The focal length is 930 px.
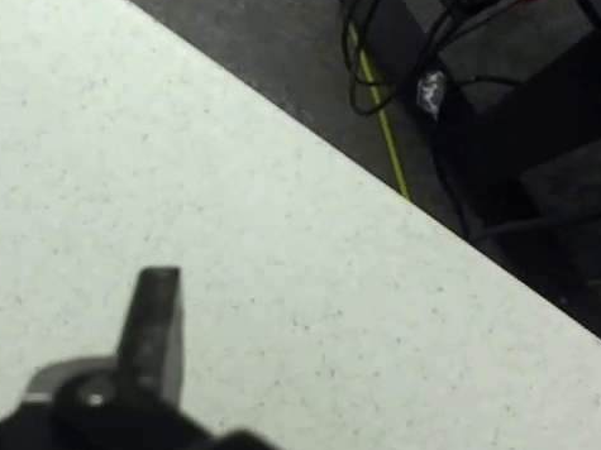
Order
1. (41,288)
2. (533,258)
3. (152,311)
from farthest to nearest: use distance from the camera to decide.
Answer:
1. (533,258)
2. (41,288)
3. (152,311)

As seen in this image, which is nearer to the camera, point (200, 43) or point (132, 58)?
point (132, 58)

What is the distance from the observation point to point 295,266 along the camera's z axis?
40.5 centimetres

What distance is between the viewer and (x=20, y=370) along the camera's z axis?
15.43 inches

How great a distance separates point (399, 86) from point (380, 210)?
0.860 metres

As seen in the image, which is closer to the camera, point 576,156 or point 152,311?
point 152,311

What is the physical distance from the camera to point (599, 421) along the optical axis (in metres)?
0.408

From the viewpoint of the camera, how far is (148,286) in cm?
14.6

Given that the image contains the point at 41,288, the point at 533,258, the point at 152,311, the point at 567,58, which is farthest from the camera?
the point at 533,258

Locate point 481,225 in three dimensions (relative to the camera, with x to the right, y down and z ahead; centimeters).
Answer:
(23.9, 0.0, 125.0)

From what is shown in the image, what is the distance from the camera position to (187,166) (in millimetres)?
405

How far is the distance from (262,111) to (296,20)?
3.031ft

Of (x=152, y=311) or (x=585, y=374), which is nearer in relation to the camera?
(x=152, y=311)

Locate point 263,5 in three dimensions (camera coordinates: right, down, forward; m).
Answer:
(-0.052, -0.312, 1.300)

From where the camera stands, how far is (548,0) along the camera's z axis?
1.377 metres

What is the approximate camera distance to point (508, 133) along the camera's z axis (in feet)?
3.265

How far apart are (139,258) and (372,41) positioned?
898 mm

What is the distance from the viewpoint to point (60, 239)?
39.8 cm

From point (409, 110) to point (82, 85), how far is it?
905mm

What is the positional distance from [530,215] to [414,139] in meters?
0.184

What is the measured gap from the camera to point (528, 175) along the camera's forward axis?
129.9 cm

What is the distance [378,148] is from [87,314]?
36.52 inches

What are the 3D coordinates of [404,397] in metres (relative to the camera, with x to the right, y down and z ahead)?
(0.044, 0.073, 0.404)
